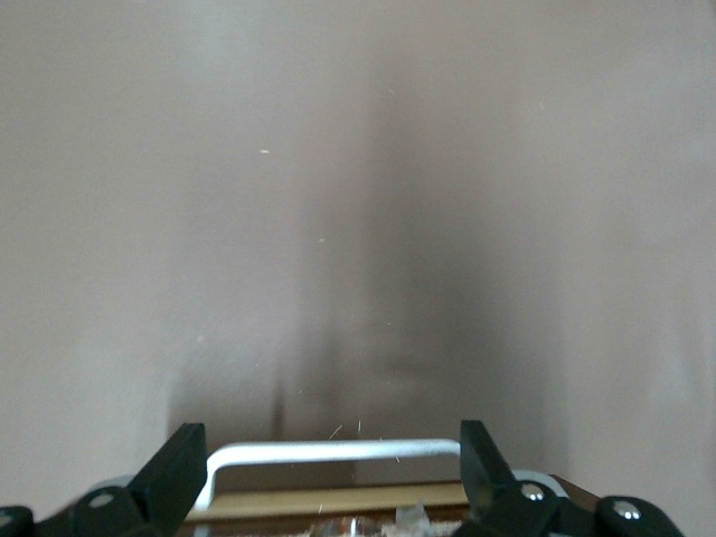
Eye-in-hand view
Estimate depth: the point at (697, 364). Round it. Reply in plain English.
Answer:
About 18 inches from the camera.
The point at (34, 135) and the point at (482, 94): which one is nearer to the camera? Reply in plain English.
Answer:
The nearer one is the point at (34, 135).
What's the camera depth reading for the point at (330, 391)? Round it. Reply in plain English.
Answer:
The point at (330, 391) sits about 16 inches away.
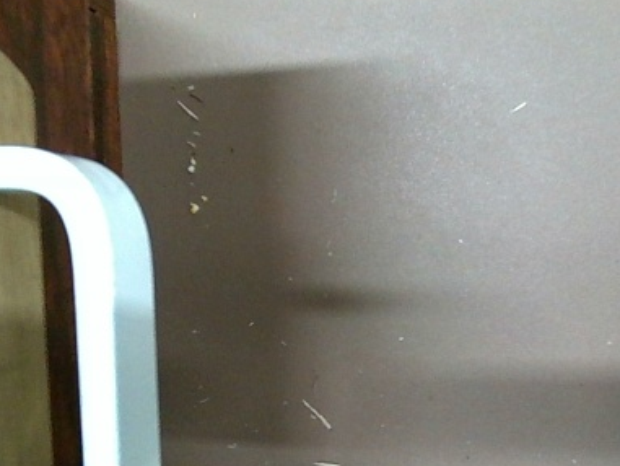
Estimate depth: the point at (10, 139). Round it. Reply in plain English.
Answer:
About 5 inches from the camera.
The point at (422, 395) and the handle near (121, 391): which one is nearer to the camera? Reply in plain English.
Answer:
The nearer one is the handle near (121, 391).
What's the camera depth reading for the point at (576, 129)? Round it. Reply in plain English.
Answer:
The point at (576, 129) sits about 9 inches away.
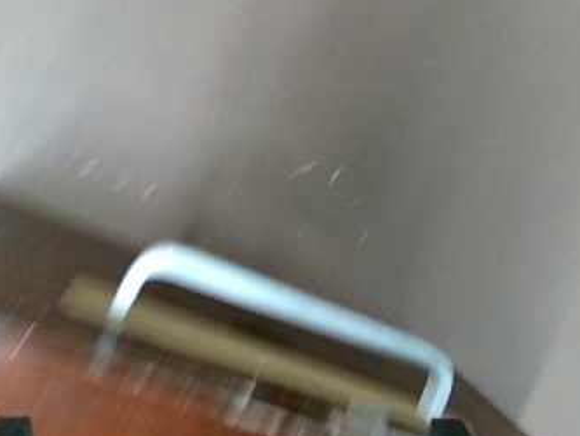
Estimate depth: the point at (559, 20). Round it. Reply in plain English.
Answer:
About 19 inches from the camera.
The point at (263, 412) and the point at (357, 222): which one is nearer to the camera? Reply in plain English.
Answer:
The nearer one is the point at (263, 412).
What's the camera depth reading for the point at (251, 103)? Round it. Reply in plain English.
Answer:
The point at (251, 103) sits about 17 inches away.
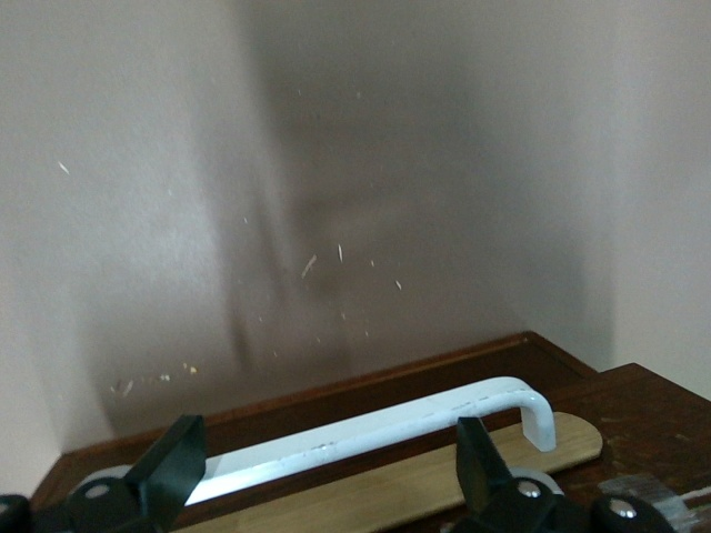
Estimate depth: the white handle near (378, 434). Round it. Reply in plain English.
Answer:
About 6 inches from the camera.
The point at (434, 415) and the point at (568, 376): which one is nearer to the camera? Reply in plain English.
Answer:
The nearer one is the point at (434, 415).
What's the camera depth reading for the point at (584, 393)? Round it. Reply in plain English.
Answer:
The point at (584, 393) sits about 10 inches away.
